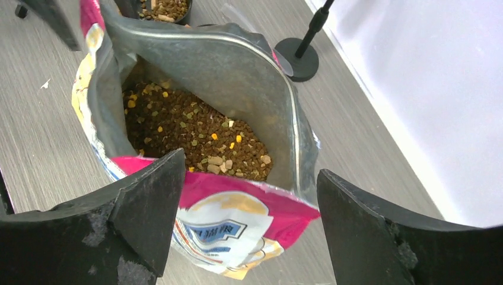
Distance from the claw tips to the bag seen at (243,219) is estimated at 5.7 cm.
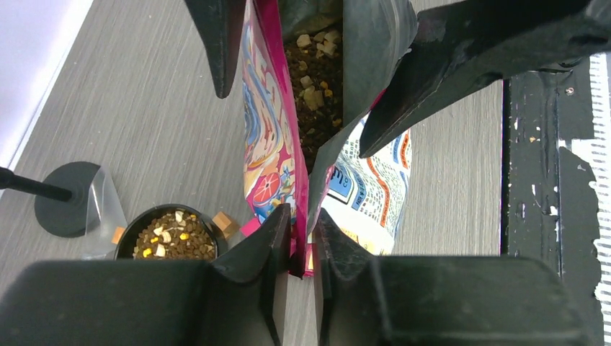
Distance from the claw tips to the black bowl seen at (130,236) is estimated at 32.4 cm.
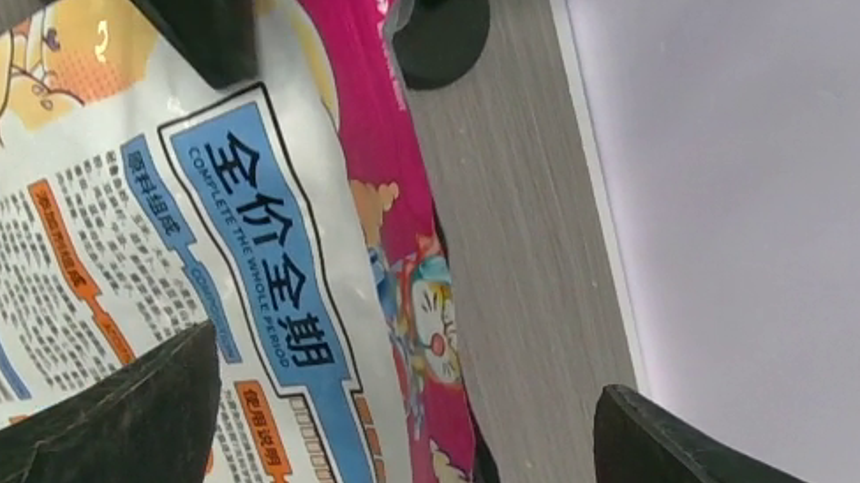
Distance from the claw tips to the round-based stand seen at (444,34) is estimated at 41.1 cm.
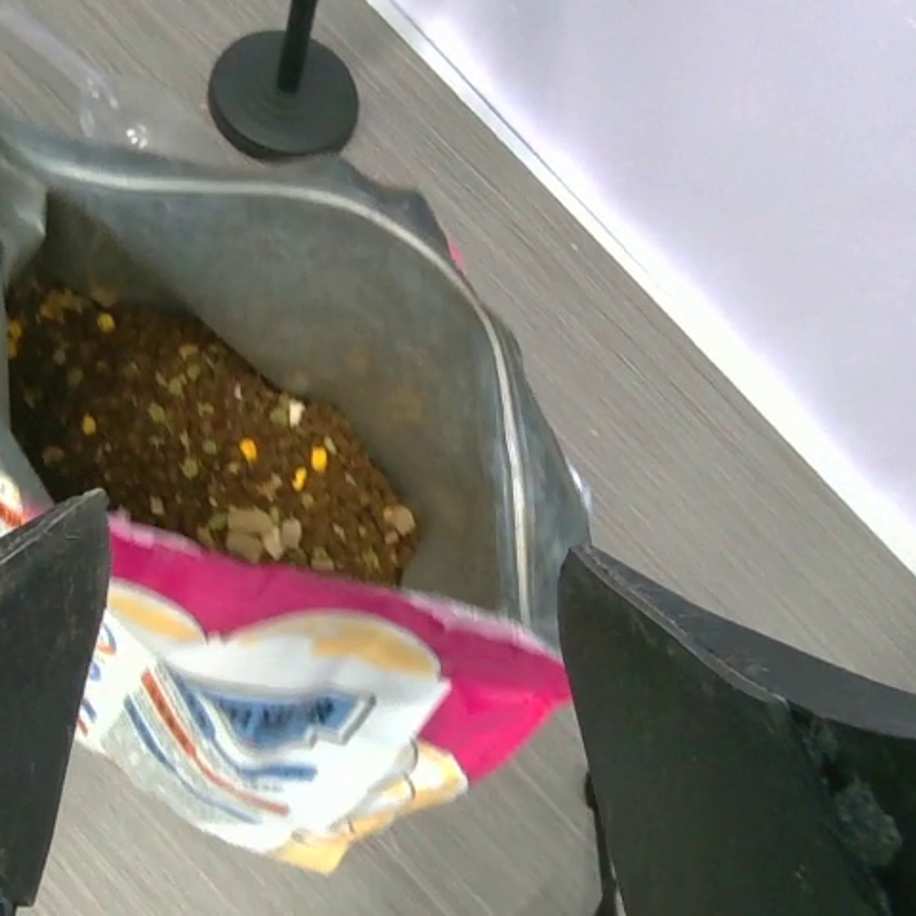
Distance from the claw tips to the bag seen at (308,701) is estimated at 10.1 cm.
